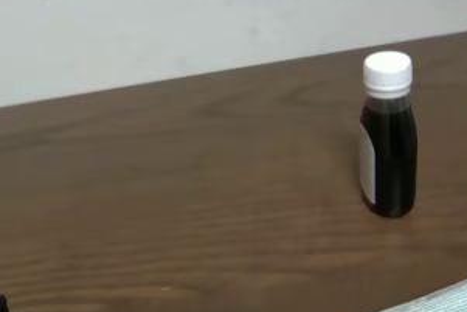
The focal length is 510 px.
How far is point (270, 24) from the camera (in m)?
0.589
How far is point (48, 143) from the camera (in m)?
0.527
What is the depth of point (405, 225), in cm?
35.0
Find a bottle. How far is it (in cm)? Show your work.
Position in the image: (388, 142)
Edge pixels: (360, 133), (414, 134)
Size in the image = √((414 - 360)² + (134 - 133)²) = 54 px
Physical size ≈ 3.5 cm
Distance = focal length · physical size / size in the image = 510 · 3.5 / 54 = 33.1 cm
